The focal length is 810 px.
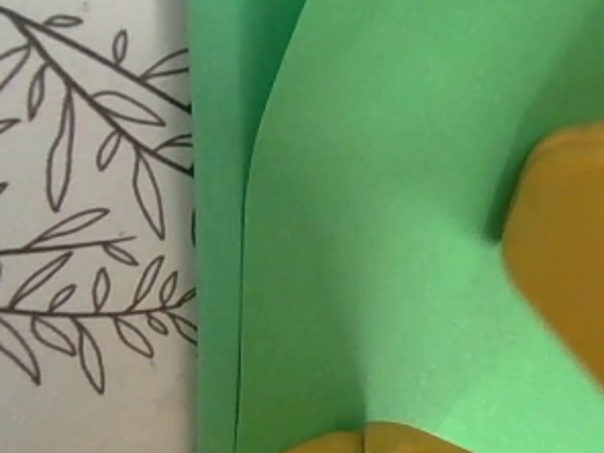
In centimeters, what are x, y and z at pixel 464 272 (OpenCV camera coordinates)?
(1.9, 0.5, 9.2)

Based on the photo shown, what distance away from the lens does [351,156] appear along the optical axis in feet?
0.24

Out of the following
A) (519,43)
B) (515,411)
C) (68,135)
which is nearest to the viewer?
(68,135)

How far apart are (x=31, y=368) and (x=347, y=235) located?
1.21 inches

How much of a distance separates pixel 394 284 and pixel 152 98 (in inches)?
1.41

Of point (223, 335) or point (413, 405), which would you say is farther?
point (413, 405)

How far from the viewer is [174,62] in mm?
62

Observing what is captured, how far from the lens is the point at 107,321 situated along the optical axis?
0.07 metres

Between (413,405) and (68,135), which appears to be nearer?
(68,135)

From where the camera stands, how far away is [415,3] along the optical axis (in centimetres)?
7.1

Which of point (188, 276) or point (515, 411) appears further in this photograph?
point (515, 411)

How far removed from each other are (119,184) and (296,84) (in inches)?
0.66

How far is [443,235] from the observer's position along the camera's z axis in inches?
3.42

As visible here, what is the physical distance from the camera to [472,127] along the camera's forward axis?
82mm

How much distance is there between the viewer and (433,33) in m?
0.07

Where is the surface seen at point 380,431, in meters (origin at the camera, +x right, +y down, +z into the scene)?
(0.009, 0.023, 0.090)

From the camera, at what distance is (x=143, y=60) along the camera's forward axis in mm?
60

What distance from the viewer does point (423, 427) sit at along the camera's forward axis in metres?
0.10

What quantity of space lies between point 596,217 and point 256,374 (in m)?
0.04

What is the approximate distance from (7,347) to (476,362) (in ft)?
0.19

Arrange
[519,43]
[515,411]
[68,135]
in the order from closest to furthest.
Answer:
[68,135]
[519,43]
[515,411]

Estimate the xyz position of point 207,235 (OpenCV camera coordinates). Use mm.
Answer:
(-8, 1, 70)
